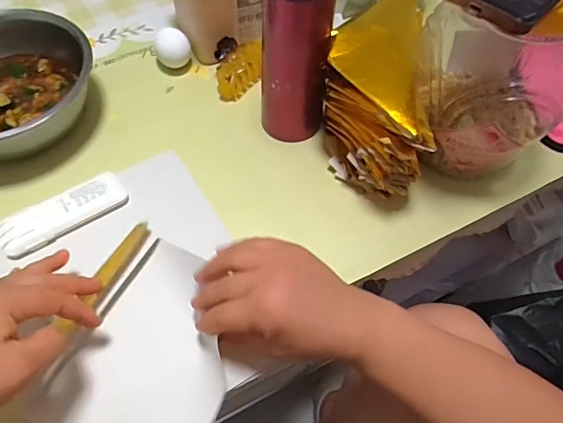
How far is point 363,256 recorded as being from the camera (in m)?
0.462

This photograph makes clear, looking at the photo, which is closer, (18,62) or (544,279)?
(18,62)

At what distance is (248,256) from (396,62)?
0.725 feet

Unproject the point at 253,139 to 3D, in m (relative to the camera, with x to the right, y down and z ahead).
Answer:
(-0.033, -0.080, 0.534)

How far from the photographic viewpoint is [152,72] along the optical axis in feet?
1.896

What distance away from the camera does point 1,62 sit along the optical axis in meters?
0.554

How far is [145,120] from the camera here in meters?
0.546

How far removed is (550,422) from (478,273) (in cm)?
55.2

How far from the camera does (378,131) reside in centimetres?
42.1

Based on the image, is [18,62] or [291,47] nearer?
[291,47]

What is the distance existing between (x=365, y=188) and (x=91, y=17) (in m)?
0.452

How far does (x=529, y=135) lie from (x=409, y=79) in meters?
0.150

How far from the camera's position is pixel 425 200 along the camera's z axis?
1.593 ft

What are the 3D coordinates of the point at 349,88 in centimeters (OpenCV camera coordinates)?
(5.9, -10.6, 41.8)

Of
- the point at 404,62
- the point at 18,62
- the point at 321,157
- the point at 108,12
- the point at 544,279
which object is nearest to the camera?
the point at 404,62

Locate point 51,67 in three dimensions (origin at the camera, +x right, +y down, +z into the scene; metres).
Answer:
(-0.278, -0.170, 0.553)

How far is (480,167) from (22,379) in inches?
17.29

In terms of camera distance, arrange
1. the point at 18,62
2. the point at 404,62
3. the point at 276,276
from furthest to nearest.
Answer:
the point at 18,62 > the point at 404,62 > the point at 276,276

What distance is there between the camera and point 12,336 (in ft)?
0.925

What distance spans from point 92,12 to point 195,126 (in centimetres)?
25.4

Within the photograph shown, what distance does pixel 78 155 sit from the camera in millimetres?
519

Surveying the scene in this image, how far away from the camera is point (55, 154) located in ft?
1.696

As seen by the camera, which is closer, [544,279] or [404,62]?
[404,62]
